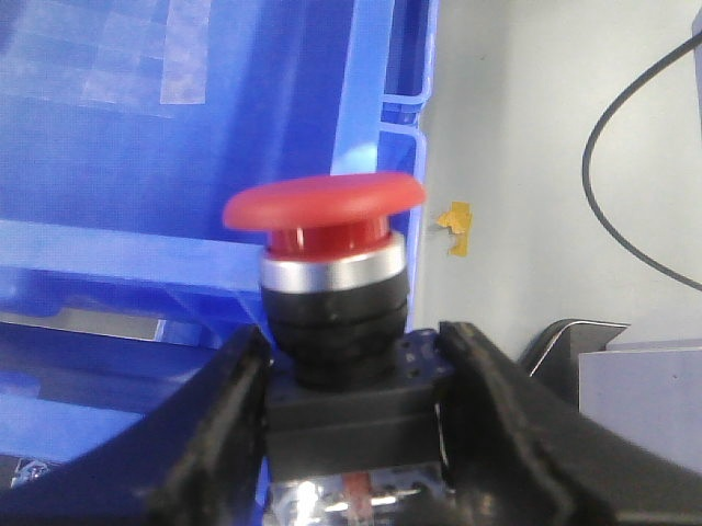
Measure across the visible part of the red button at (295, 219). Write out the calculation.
Physical span ≈ 3.3 cm
Edge pixels: (230, 226), (410, 207)
Span in pixels = √((410 - 230)² + (226 - 207)²) = 181 px
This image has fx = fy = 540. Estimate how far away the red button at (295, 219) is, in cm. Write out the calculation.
Distance = focal length · physical span / span in pixels = 540 · 3.3 / 181 = 9.8 cm
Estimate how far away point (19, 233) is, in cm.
17.0
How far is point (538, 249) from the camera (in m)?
1.149
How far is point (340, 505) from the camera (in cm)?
10.2
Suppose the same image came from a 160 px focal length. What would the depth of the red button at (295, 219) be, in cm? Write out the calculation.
Distance = focal length · physical span / span in pixels = 160 · 3.3 / 181 = 2.9 cm
